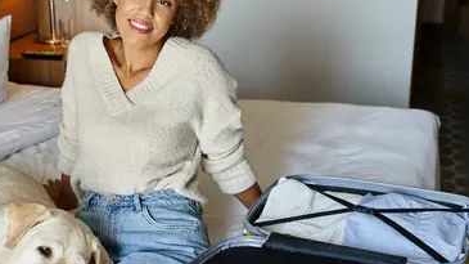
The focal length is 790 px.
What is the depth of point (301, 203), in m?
1.751
